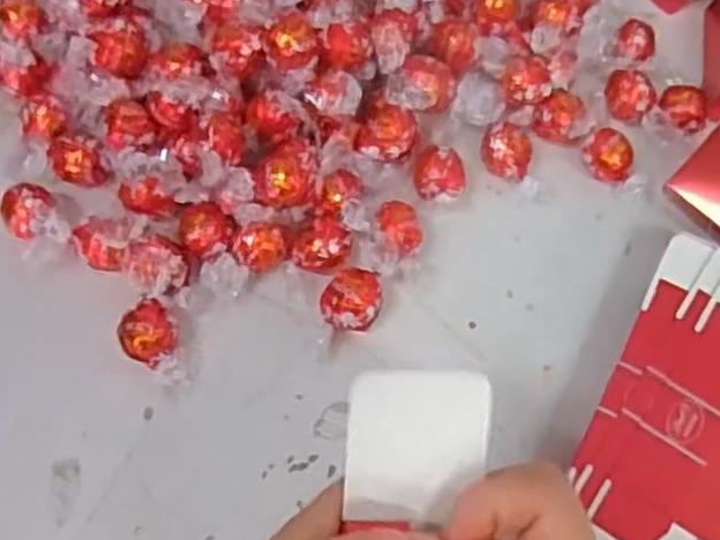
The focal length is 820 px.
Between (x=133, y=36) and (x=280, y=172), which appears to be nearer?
(x=280, y=172)

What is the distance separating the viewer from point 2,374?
1.407ft

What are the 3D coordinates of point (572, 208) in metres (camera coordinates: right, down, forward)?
(0.120, -0.035, 0.452)

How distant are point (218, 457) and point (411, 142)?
18.8 cm

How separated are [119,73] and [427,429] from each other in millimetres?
291

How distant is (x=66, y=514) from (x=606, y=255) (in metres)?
0.303

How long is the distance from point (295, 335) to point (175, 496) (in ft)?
0.318

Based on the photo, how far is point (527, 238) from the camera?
0.446 m

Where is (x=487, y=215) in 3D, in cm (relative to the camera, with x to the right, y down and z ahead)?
(7.1, -3.0, 45.1)

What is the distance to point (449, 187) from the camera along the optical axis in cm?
44.0

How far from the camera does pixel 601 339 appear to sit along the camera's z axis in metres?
0.423

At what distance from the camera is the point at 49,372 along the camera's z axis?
0.426 meters

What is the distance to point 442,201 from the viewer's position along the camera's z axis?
44.1cm

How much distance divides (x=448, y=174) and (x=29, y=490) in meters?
0.259

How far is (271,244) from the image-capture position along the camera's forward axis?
1.393 feet

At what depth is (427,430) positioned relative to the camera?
257 millimetres

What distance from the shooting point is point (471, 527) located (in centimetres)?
24.5

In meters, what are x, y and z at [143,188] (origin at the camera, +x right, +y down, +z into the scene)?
(-0.111, -0.042, 0.436)

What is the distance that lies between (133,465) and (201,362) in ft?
0.191

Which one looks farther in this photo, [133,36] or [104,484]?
[133,36]
